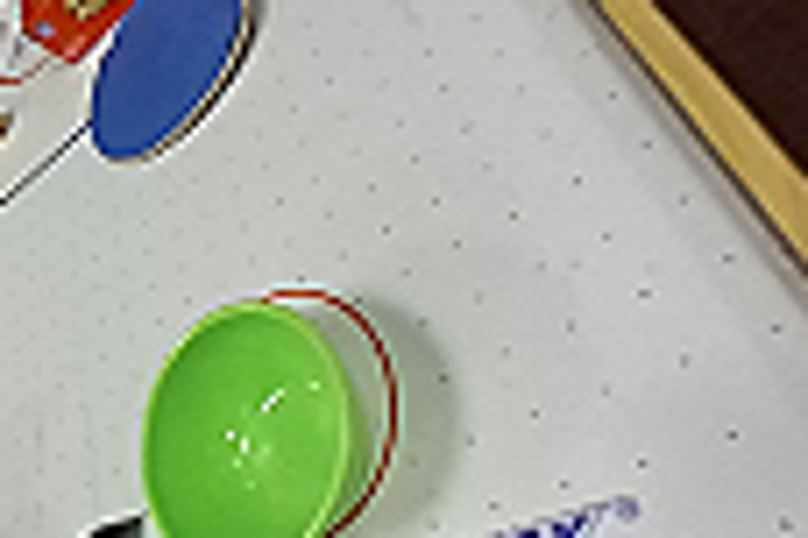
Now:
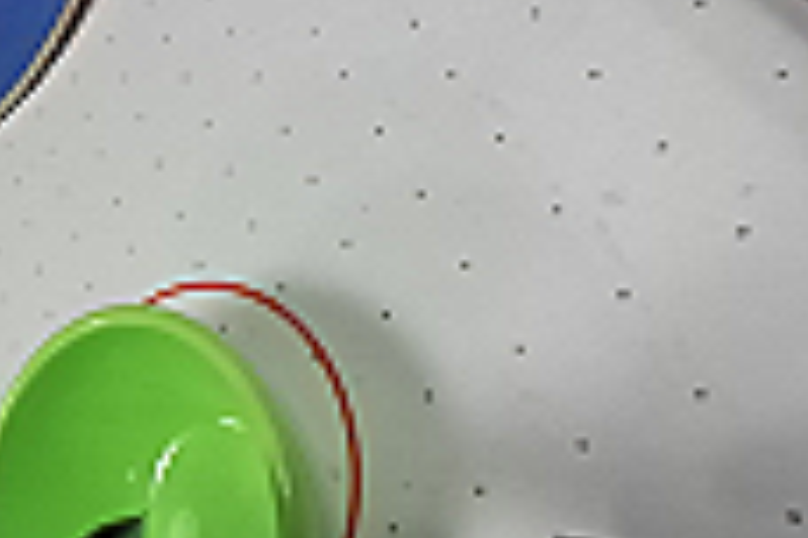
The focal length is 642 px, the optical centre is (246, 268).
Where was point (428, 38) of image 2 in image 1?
[476, 141]
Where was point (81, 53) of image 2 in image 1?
[228, 110]
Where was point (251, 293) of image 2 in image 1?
[336, 301]
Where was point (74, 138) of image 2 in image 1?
[215, 175]
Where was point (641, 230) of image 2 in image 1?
[589, 286]
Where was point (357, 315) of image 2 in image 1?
[406, 321]
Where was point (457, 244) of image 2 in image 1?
[476, 280]
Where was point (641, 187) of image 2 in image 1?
[593, 259]
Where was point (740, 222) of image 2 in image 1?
[647, 288]
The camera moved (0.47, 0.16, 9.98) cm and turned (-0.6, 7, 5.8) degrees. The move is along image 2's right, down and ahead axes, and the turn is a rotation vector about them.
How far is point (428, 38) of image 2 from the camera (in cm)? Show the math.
Match in image 1: (476, 141)
Lens distortion: small
Corrected for the turn = (476, 141) rotated by (0.6, -7, -5.8) degrees = (378, 120)
Shift in y = 120 - 38 = 82 px
Pixels from centre = 120 - 268 = -148 px
Depth = (focal length × move down - pixels from centre × move ahead) / shift = (642 × 0.16 - (-148) × 9.98) / 82 = (102.72 - (-1477.04)) / 82 = 1579.76 / 82 = 19.3 cm
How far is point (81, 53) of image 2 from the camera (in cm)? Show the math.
Match in image 1: (228, 110)
Lens distortion: small
Corrected for the turn = (228, 110) rotated by (0.6, -7, -5.8) degrees = (132, 108)
Shift in y = 108 - 53 = 55 px
Pixels from centre = 108 - 268 = -160 px
Depth = (focal length × move down - pixels from centre × move ahead) / shift = (642 × 0.16 - (-160) × 9.98) / 55 = (102.72 - (-1596.8)) / 55 = 1699.52 / 55 = 30.9 cm
